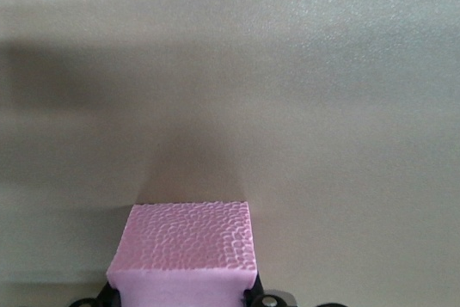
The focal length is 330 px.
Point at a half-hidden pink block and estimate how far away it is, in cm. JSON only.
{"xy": [183, 267], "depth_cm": 12.7}
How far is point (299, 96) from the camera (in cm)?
15.7
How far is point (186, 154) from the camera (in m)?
0.168
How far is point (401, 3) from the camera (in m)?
0.143
